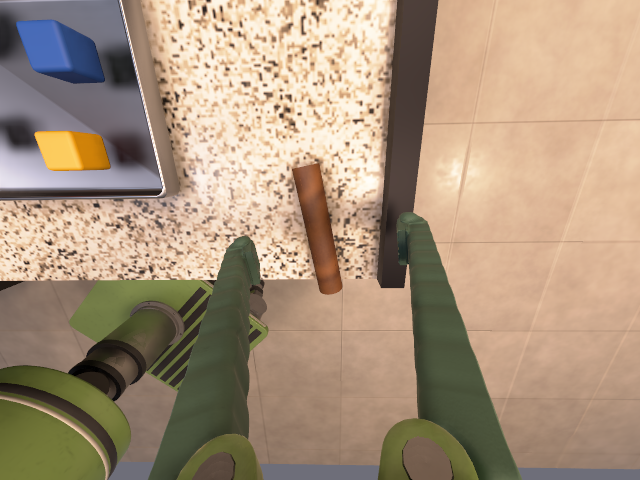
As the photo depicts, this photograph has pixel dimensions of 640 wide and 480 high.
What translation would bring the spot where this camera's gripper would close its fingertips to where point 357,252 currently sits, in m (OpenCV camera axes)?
(0.045, 0.014, 0.073)

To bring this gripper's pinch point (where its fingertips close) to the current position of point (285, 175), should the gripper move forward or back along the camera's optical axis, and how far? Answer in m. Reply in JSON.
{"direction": "forward", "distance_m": 0.042}

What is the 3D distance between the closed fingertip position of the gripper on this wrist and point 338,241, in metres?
0.071

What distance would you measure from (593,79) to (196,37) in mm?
1626

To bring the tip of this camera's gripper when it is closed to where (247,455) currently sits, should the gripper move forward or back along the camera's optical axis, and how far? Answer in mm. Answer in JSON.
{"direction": "back", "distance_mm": 182}

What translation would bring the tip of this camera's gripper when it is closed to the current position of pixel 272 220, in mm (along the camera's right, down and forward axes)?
(-68, -28, 61)

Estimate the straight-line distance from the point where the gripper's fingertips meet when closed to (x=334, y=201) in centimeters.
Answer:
7.3

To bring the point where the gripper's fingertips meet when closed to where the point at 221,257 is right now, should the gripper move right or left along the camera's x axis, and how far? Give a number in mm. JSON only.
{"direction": "left", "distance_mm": 142}

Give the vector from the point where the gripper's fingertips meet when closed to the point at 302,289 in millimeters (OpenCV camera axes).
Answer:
(-112, 298, 1147)

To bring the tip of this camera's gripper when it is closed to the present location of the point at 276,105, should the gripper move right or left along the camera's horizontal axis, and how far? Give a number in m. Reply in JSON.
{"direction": "left", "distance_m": 0.054}

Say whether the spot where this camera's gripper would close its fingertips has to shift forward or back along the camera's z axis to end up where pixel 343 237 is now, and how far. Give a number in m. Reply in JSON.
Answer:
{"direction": "forward", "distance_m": 0.066}

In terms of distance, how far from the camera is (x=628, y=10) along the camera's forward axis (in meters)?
0.926

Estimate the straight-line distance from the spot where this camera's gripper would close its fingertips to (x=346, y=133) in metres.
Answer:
0.130

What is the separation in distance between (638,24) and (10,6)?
189.6 cm

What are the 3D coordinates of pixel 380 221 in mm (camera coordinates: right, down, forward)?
(78, -24, 292)

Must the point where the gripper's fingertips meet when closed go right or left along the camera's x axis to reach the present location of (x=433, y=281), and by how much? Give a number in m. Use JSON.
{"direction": "right", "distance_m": 0.051}

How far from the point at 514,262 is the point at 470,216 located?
0.405 m

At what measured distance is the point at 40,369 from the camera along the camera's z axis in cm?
46.5

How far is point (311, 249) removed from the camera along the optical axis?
0.918ft

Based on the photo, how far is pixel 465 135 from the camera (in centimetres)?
108.8
